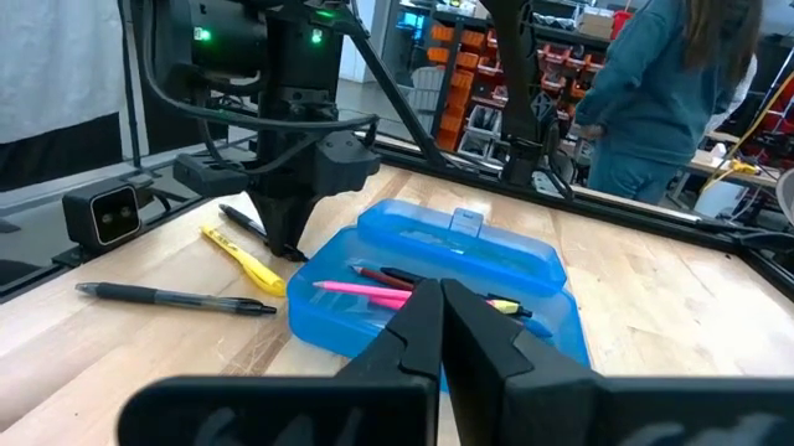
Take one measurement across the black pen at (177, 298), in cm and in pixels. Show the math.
True span ≈ 14.6 cm
Opposite edges: (76, 287), (275, 310)
Span in the image = sqrt((275 - 76)^2 + (310 - 287)^2) = 200 px
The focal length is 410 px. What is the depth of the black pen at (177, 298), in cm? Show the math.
Distance from the camera = focal length * true span / span in the image = 410 * 14.6 / 200 = 29.9 cm
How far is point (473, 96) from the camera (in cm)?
245.4
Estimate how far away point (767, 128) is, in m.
2.351
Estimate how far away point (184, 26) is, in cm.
25.8
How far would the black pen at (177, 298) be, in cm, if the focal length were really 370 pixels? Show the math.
Distance from the camera = focal length * true span / span in the image = 370 * 14.6 / 200 = 27.0 cm
